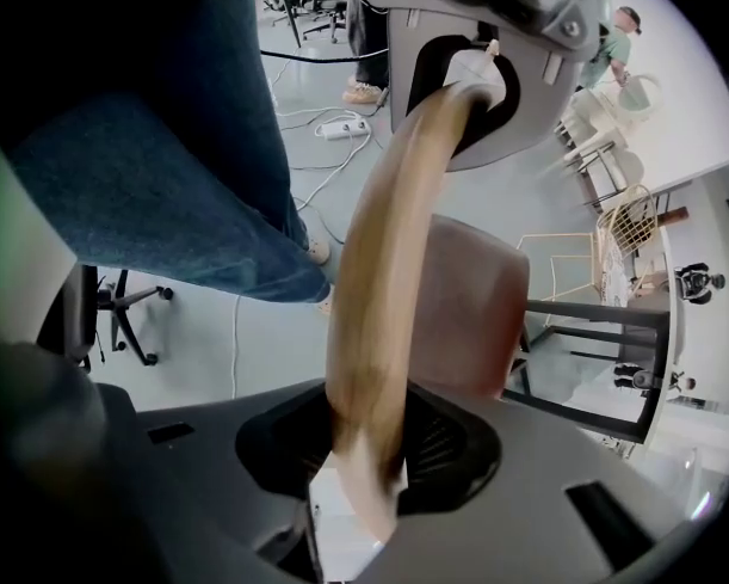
Prompt: Which sits in front relative to the camera, the point at (483, 220) or the rail at pixel (381, 258)?
Response: The rail at pixel (381, 258)

Prompt: the camera and the point at (357, 195) more than 1000 millimeters apart? Yes or no?
Response: No

Prompt: How far away does the point at (347, 422) sit from the point where this was shot?
Response: 69 millimeters

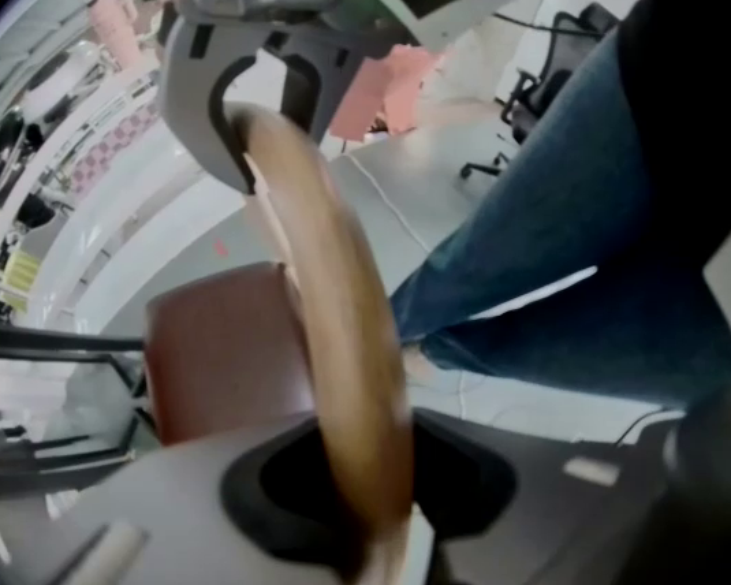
Prompt: Which sits in front relative to the camera, the point at (454, 373) or the point at (425, 179)?
Response: The point at (454, 373)

Prompt: the camera and the point at (235, 164) more than 200 millimeters apart? Yes or no?
Response: No

Prompt: How far away does the point at (234, 144) sit from the point where this was shot?
Response: 88 millimeters

